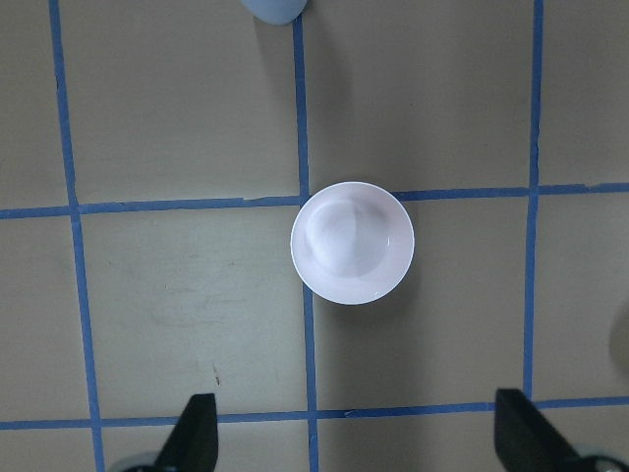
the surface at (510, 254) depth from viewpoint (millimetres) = 482
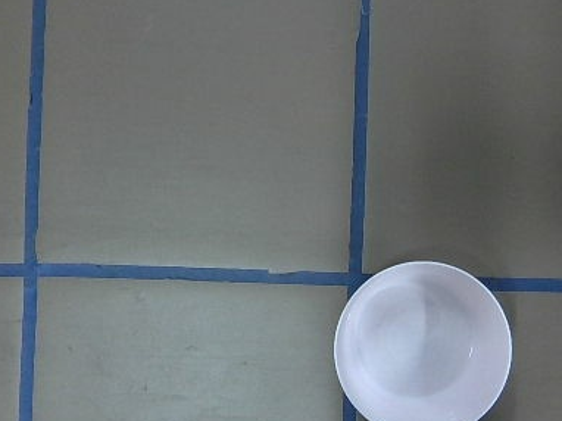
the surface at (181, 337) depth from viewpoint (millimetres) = 503
